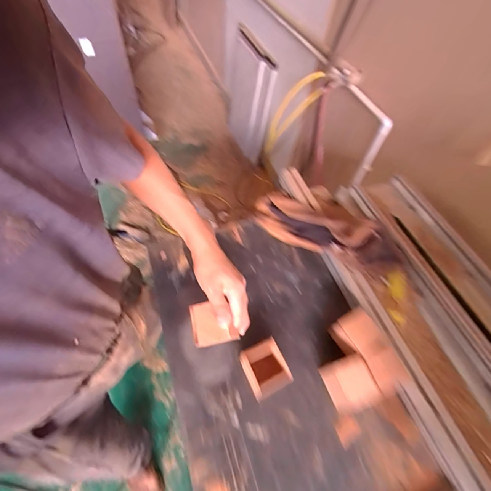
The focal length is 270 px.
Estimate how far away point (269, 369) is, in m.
0.45
